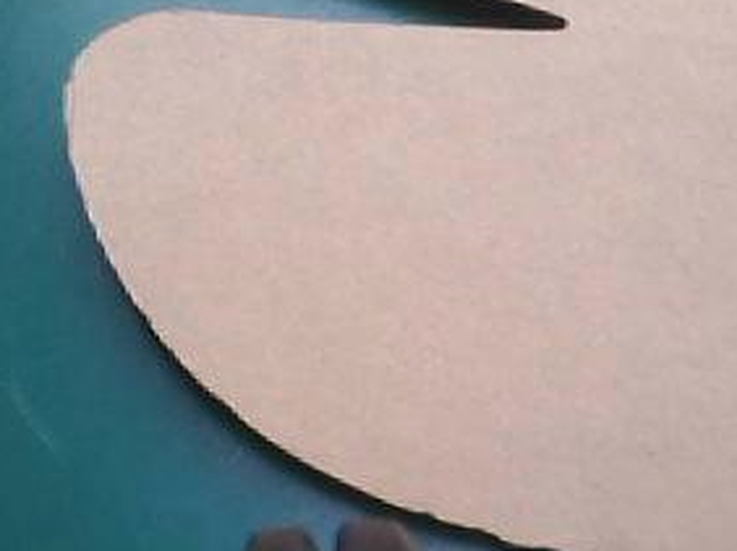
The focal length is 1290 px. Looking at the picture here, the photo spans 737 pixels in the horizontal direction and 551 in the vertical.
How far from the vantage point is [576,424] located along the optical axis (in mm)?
231

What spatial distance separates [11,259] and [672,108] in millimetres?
131

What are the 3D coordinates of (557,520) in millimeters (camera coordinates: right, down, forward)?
(33, 43, 225)

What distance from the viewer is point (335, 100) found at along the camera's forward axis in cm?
25.6

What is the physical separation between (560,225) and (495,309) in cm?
2.1

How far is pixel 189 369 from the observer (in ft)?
0.782

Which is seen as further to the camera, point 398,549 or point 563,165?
point 563,165

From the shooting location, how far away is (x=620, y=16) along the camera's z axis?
0.259 meters

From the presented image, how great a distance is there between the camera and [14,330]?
0.243 meters

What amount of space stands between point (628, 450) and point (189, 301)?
0.278 ft

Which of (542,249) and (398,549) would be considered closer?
(398,549)

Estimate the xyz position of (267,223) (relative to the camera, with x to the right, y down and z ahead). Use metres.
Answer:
(-0.019, -0.010, 0.248)

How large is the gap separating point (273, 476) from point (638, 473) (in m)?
0.064

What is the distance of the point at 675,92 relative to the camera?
0.252 meters

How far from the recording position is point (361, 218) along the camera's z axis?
247mm

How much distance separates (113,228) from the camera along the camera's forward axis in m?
0.249

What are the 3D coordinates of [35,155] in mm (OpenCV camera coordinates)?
(-67, -24, 256)

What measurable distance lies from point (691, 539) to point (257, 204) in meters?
0.100

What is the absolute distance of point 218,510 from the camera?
0.750 ft

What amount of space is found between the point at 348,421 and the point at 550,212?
55mm

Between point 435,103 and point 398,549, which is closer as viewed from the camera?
point 398,549
